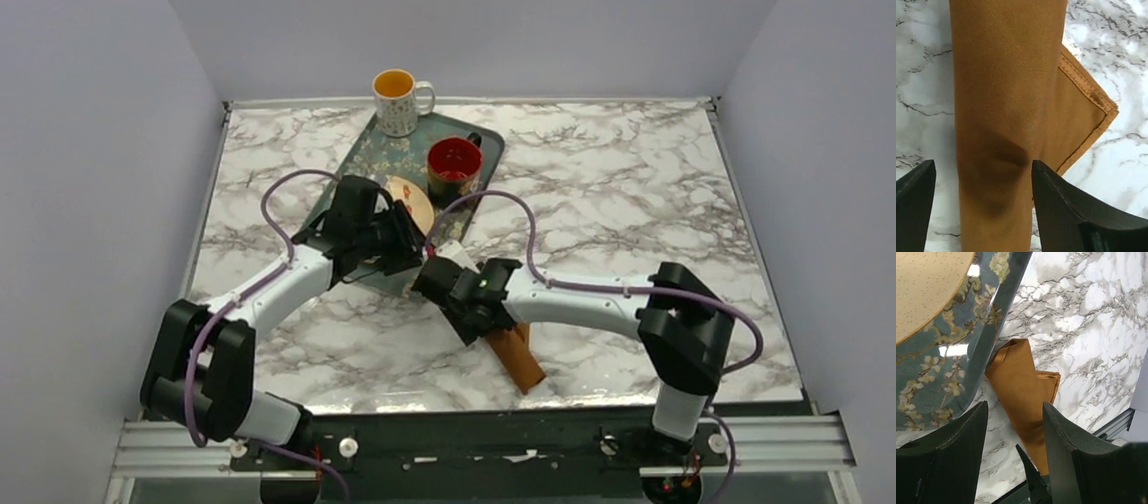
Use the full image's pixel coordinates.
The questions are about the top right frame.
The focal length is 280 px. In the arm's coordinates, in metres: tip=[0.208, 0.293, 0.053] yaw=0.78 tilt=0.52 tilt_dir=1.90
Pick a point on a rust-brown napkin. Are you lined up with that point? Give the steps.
Rust-brown napkin: pixel (1006, 66)
Going straight down, the gripper lands at: (979, 160)
Error right in the picture ≈ 0.012 m
Error up in the picture ≈ 0.052 m
Picture right, in the arm's axes = (cos(yaw), sin(yaw)) = (cos(0.78), sin(0.78)) = (0.711, 0.703)
Picture up, in the arm's axes = (-sin(yaw), cos(yaw)) = (-0.703, 0.711)
Move = error right * picture right + error up * picture up = 0.012 * (0.711, 0.703) + 0.052 * (-0.703, 0.711) = (-0.028, 0.045) m
Target = tip + move = (0.208, 0.293) + (-0.028, 0.045) = (0.180, 0.338) m
Length of the move = sqrt((-0.028)^2 + 0.045^2) = 0.053 m
Lined up (within 0.02 m)? 0.053 >= 0.02, so no
